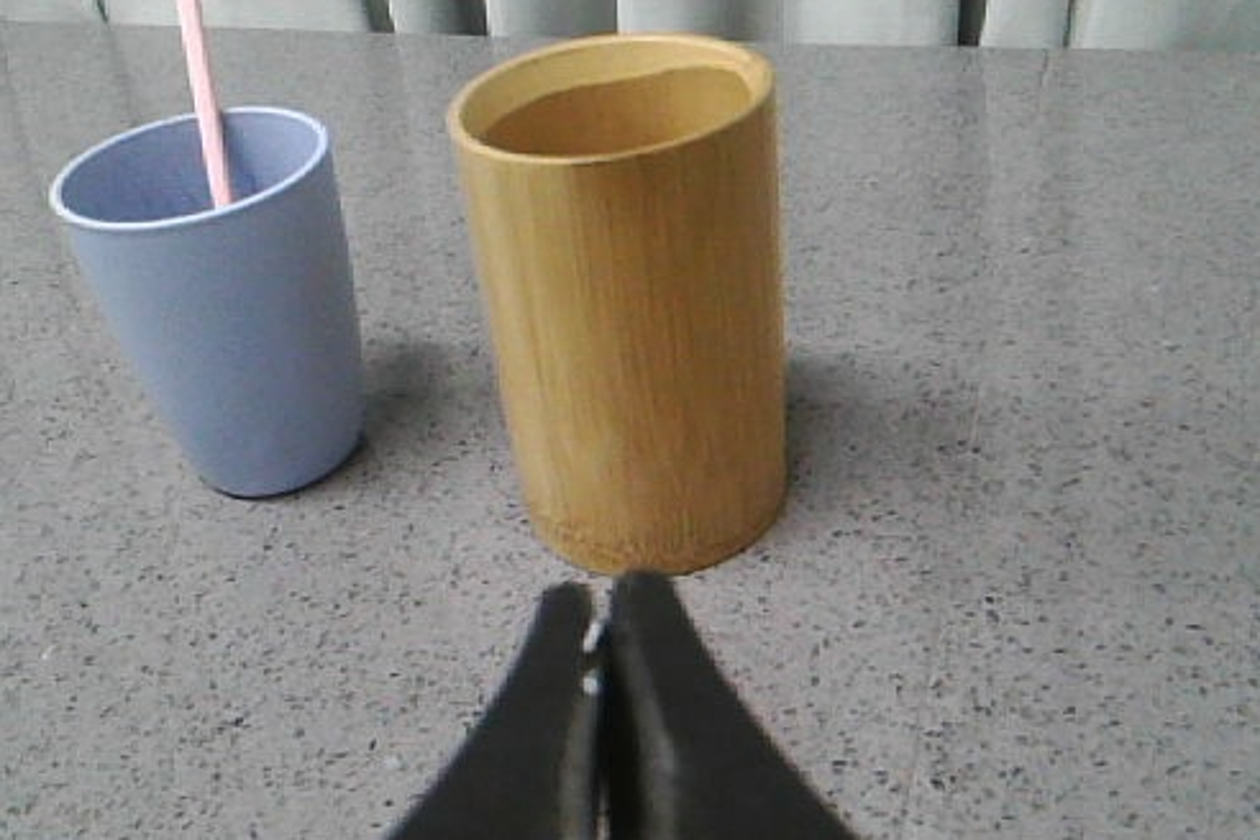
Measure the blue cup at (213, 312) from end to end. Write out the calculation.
Actual size ≈ 12.0 cm
Opposite edges: (181, 115), (243, 495)
Apparent size = √((243 − 181)² + (495 − 115)²) = 385 px
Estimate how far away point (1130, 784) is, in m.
0.28
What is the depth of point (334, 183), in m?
0.37
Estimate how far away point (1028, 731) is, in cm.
29.6
